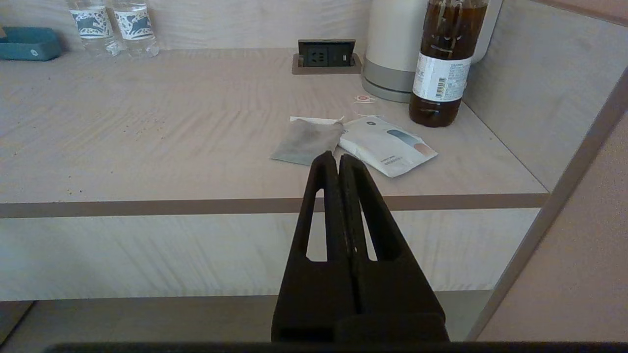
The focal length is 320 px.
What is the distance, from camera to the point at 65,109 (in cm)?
47.9

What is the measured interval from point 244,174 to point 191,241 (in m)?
0.09

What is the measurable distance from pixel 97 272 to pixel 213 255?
5.54 inches

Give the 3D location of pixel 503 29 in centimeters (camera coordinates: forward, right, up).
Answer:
(38.1, 22.8, 18.1)

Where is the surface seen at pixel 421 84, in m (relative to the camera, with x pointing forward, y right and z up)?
(0.395, 0.132, 0.118)

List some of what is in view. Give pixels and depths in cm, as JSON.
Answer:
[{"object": "recessed socket panel", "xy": [326, 54], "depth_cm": 61.3}, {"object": "white packet", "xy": [387, 144], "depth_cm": 37.1}, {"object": "grey sachet", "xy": [304, 142], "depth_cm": 38.1}, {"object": "dark drink bottle", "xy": [444, 63], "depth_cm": 36.5}]

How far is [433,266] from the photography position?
37.9cm

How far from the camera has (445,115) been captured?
40.3 cm

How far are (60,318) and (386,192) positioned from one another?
1.10 metres

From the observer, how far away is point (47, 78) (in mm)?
579

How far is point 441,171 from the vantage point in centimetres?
34.8

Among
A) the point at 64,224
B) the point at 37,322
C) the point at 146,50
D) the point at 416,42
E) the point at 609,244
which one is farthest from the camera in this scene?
the point at 37,322

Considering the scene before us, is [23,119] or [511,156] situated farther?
[23,119]

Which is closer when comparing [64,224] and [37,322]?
[64,224]

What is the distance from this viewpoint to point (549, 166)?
0.32m

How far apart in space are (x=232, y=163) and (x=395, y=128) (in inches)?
8.15

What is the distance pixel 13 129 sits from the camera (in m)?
0.43

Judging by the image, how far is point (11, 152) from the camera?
1.264 ft
